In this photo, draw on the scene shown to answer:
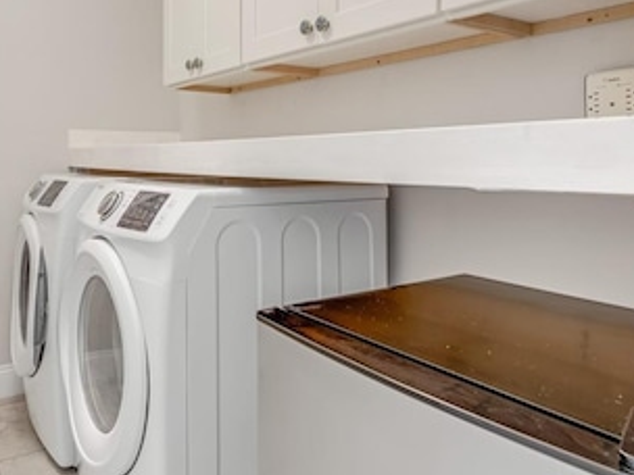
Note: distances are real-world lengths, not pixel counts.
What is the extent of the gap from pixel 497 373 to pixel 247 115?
74.3 inches

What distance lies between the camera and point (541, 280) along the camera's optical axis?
1417mm

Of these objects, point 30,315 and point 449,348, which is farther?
point 30,315

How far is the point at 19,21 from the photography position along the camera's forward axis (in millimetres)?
2218

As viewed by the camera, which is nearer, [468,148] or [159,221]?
[468,148]

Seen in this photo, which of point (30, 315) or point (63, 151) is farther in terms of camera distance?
point (63, 151)

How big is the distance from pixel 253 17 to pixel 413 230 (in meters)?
0.86

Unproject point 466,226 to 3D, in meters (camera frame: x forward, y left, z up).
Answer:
(1.55, -0.37, 0.04)

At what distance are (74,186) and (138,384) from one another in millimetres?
789

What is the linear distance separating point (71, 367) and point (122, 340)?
379 millimetres

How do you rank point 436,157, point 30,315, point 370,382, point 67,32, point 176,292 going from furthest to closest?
1. point 67,32
2. point 30,315
3. point 176,292
4. point 436,157
5. point 370,382

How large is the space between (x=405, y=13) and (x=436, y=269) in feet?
2.23

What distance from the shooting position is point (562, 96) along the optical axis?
137 cm

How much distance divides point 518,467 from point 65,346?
131cm

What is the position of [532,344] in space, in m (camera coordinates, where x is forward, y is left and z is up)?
(0.86, -0.29, -0.14)

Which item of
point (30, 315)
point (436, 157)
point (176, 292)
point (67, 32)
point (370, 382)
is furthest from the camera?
point (67, 32)

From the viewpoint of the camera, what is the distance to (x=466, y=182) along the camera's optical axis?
83 centimetres

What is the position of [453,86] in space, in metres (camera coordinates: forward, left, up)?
(1.59, -0.36, 0.42)

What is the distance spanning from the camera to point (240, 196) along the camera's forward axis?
1195 mm

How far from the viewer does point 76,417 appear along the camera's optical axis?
4.76ft

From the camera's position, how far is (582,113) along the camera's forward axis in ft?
4.36

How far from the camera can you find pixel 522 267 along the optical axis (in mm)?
1447

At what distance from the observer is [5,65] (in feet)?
7.20
